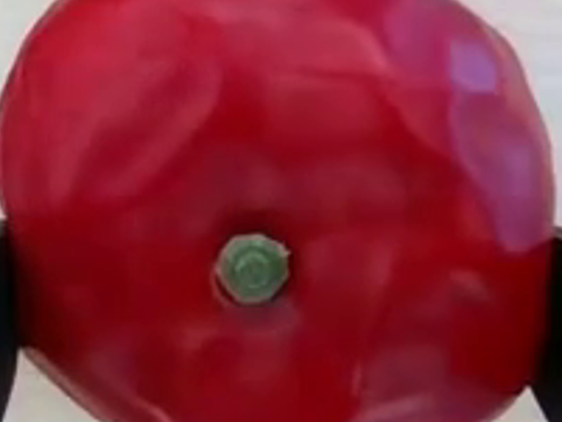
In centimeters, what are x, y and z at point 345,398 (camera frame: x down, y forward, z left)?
(1.9, 9.4, -0.6)

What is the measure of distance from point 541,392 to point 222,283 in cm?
4.0

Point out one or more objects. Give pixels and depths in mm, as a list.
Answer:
- red apple (264,199): 90 mm

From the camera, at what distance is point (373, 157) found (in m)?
0.089

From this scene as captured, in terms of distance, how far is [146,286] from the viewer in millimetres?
92

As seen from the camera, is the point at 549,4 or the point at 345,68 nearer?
the point at 345,68

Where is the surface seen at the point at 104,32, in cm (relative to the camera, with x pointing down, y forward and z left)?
(-1.8, 9.1, 1.8)

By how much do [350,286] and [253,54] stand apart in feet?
0.081

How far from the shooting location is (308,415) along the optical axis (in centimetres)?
9.4

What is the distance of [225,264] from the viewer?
90 millimetres

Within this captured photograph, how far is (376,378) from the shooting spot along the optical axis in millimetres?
94

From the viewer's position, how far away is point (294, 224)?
0.090 m

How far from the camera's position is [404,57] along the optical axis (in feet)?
0.298

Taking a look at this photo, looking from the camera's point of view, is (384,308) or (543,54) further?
(543,54)

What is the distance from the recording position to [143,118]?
8.9 cm

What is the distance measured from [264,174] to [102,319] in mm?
23

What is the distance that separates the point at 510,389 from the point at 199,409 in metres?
0.034
